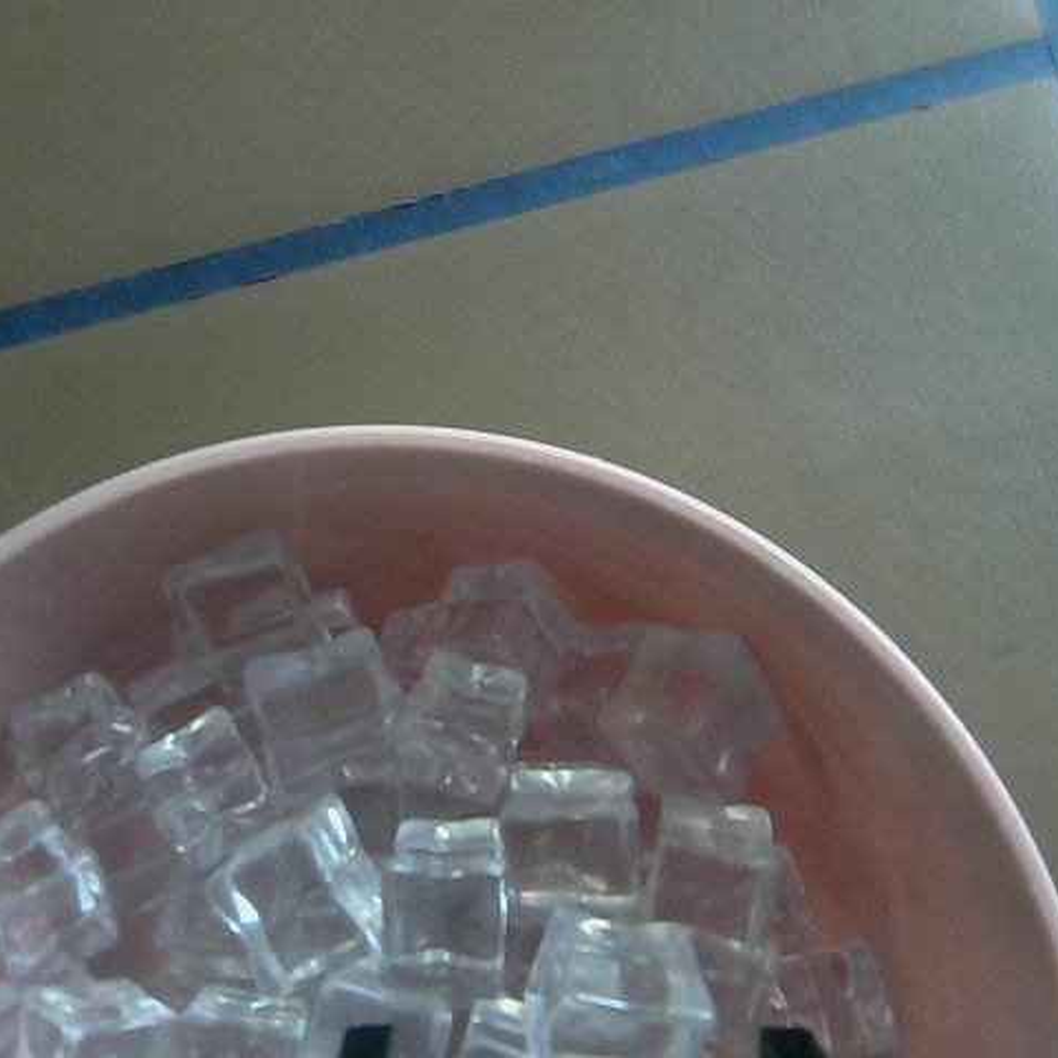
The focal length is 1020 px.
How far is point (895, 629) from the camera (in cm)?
24.4
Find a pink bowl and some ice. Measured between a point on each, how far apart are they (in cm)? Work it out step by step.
Pink bowl: at (900, 825), depth ≈ 16.5 cm
Ice: at (691, 715), depth ≈ 18.2 cm
Gap in the image plane ≈ 3.4 cm
Depth gap = 18.2 − 16.5 = 1.7 cm
Straight-line distance = √(gap in the image plane² + depth gap²) = √(3.4² + 1.7²) = 3.8 cm
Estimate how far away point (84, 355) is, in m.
0.25
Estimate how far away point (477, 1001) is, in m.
0.17
